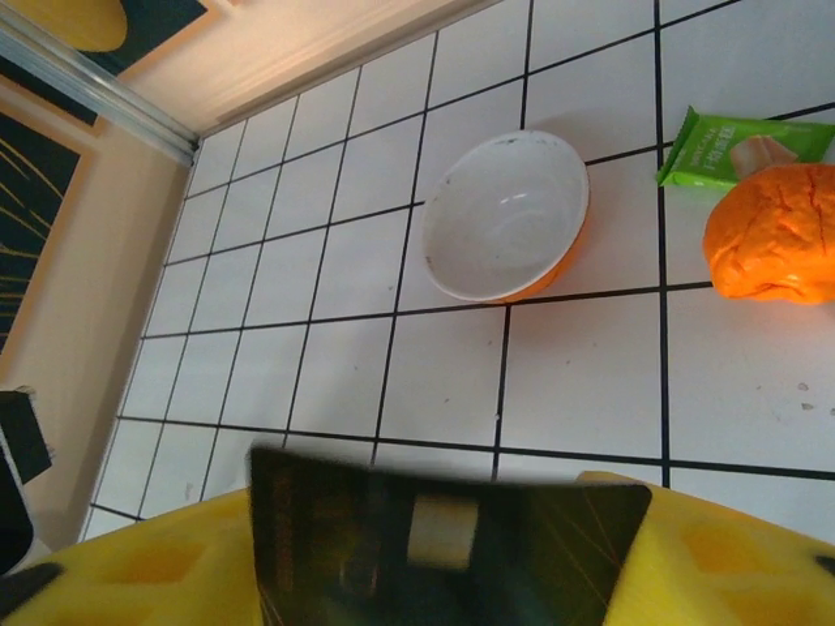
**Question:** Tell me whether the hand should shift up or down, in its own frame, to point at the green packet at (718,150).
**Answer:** up

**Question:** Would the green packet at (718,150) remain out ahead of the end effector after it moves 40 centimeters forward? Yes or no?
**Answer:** no

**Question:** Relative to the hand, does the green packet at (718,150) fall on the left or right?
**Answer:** right

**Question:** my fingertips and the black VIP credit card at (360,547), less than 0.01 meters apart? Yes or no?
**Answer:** no

